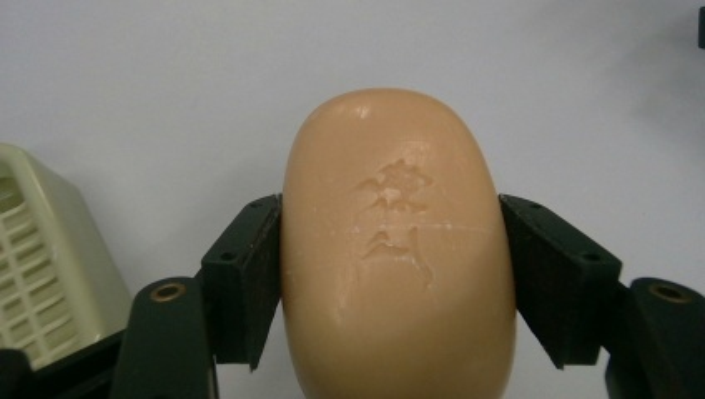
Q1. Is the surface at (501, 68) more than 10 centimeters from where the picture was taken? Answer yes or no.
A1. Yes

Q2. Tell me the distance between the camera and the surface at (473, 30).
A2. 25.3 centimeters

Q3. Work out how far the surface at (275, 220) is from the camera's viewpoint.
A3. 8.5 centimeters

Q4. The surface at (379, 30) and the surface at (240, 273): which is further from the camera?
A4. The surface at (379, 30)

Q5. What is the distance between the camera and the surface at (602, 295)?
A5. 6.6 centimeters

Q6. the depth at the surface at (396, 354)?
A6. 6.9 centimeters

